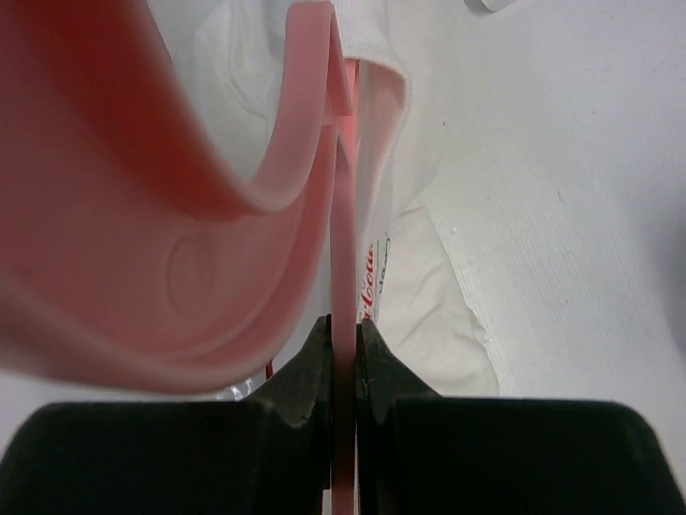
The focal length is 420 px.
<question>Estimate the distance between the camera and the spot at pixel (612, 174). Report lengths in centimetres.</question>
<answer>About 37.9 cm.</answer>
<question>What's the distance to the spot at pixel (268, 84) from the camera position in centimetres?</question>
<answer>Around 37.0 cm.</answer>
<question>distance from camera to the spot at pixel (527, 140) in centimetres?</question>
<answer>Around 37.8 cm.</answer>
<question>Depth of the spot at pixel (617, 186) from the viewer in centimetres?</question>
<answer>It's about 37.9 cm away.</answer>
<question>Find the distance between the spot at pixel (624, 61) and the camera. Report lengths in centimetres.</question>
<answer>It's roughly 37.8 cm from the lens.</answer>
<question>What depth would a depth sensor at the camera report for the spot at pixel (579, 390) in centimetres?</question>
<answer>About 38.0 cm.</answer>
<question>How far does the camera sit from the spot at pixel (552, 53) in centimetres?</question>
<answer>I'd estimate 37.8 cm.</answer>
